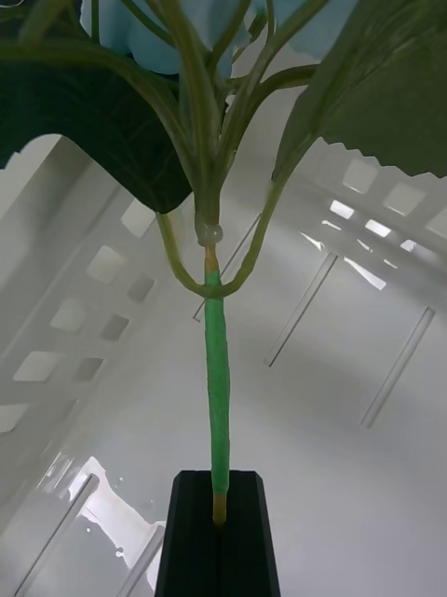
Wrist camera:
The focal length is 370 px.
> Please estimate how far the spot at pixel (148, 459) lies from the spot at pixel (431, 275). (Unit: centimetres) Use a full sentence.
The spot at pixel (431, 275) lies at a distance from the spot at pixel (148, 459) of about 19.0 cm.
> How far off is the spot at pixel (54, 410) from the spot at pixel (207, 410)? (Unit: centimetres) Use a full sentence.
From the spot at pixel (207, 410) to the spot at pixel (54, 410) it is 8.6 cm.
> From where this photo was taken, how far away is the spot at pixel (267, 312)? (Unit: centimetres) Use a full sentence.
Looking through the camera, the spot at pixel (267, 312) is about 21.2 cm away.
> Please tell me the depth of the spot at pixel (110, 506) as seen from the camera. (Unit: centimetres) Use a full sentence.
In this image, the depth of the spot at pixel (110, 506) is roughly 20.1 cm.
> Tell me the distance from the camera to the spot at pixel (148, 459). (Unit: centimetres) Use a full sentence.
Looking through the camera, the spot at pixel (148, 459) is about 20.4 cm away.
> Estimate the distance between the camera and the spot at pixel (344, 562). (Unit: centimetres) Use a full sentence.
Along the camera's viewing axis, the spot at pixel (344, 562) is 18.5 cm out.
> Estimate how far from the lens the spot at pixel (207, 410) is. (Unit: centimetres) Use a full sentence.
The picture puts the spot at pixel (207, 410) at a depth of 20.5 cm.
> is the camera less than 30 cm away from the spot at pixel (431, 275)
yes
